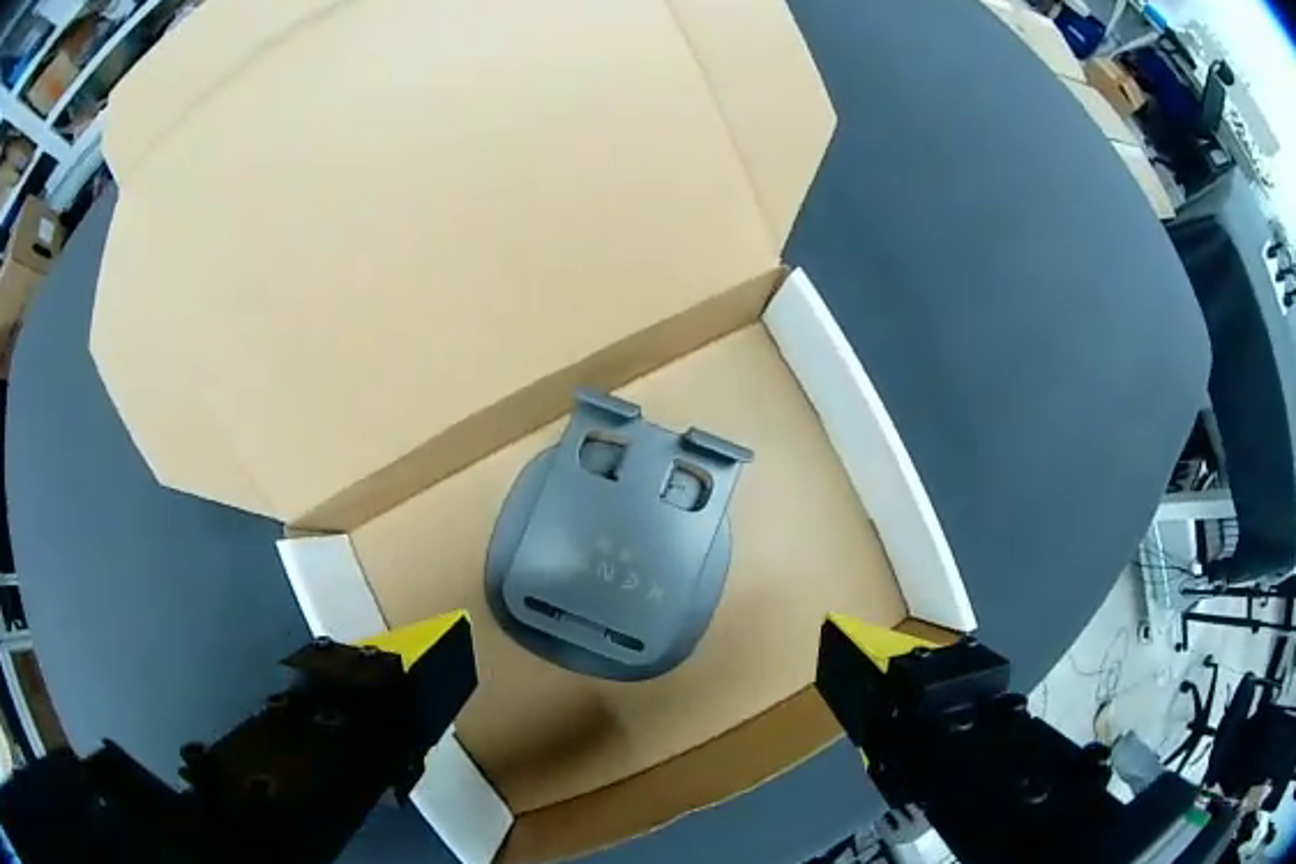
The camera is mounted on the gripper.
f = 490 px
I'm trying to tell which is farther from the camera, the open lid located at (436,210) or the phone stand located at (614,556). phone stand
